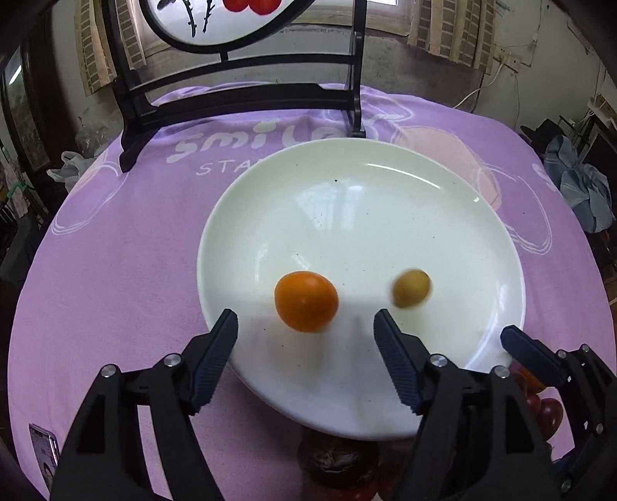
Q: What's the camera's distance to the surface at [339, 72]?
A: 705 millimeters
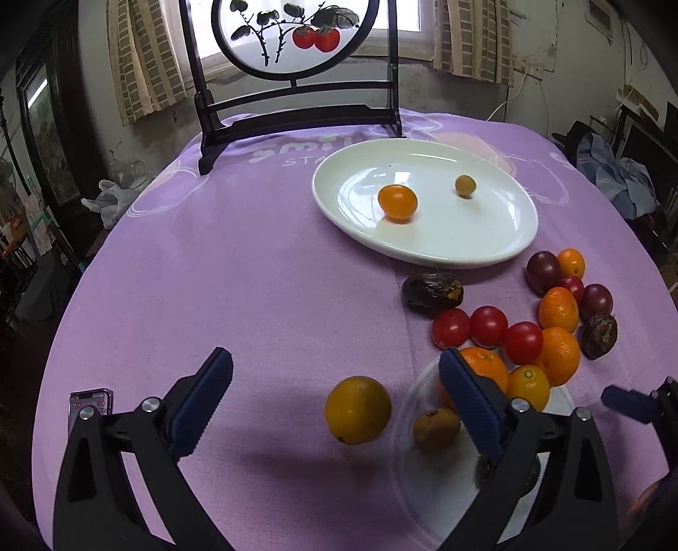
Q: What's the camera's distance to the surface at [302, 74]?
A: 330 millimeters
